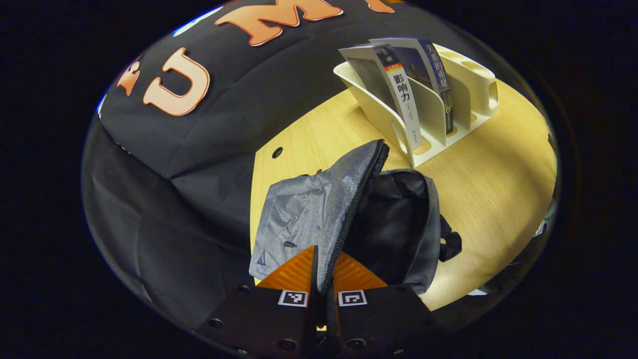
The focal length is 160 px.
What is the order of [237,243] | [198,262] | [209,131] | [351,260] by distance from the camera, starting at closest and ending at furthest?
[351,260], [198,262], [209,131], [237,243]

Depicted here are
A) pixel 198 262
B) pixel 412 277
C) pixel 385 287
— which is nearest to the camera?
pixel 385 287

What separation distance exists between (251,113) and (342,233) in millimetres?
648

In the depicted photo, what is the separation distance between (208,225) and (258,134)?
22.81 inches

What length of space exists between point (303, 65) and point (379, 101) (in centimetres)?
44.8

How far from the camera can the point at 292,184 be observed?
0.397 meters

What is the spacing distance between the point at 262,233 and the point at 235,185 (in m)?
0.583

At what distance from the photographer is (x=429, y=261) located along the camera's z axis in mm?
157

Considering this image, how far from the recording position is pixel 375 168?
11.1 cm

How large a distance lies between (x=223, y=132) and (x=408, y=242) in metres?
0.754

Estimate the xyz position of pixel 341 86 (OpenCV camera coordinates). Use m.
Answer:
(0.103, -0.469, 0.560)

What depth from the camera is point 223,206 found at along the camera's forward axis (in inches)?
30.93

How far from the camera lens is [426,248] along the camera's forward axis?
0.561 feet

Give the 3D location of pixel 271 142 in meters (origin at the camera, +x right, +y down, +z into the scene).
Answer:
(-0.206, -0.203, 0.676)

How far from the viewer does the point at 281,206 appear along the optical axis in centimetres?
37.6

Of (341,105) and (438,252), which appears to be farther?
(341,105)

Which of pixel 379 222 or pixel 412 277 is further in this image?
pixel 379 222

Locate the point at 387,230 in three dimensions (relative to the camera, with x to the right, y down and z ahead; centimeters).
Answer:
(11.3, 8.8, 22.9)

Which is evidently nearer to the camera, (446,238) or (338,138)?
(446,238)

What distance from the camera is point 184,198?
65.3 centimetres

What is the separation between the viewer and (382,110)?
22.3 cm

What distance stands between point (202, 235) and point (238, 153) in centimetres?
48.7

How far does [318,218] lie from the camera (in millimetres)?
296
